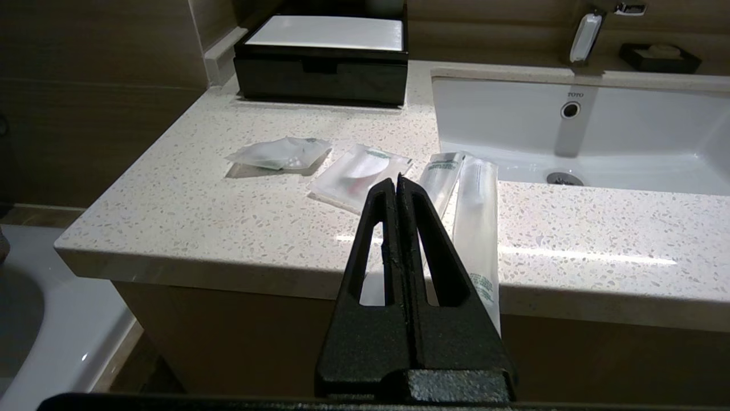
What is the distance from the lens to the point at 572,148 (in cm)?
61.8

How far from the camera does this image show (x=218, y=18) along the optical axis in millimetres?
556

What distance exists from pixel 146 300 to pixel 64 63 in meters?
0.452

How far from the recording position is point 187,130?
42.3 centimetres

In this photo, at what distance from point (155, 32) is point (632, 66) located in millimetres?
728

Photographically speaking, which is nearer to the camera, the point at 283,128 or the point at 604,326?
the point at 604,326

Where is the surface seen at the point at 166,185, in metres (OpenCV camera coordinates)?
(-0.187, -0.022, 0.347)

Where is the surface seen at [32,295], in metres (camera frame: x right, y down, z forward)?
(-0.495, 0.129, 0.546)

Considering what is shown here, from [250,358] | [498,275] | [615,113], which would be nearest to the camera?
[498,275]

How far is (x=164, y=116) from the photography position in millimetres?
589

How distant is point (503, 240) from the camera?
29.9 cm

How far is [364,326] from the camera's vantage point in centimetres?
8.0

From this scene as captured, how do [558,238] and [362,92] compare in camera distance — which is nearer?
[558,238]

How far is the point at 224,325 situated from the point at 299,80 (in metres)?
0.305

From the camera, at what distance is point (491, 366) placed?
70mm

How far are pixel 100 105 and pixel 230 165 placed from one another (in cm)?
38.4

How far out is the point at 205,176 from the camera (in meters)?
0.358

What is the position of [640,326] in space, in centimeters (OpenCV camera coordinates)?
(21.2, 9.1, 28.5)

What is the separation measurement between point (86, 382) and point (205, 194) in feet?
0.986

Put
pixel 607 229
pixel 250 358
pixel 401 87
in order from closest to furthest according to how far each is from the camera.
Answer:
pixel 607 229, pixel 250 358, pixel 401 87

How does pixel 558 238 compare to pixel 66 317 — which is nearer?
pixel 558 238

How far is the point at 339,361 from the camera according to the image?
0.236ft

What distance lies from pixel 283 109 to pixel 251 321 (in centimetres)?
26.1
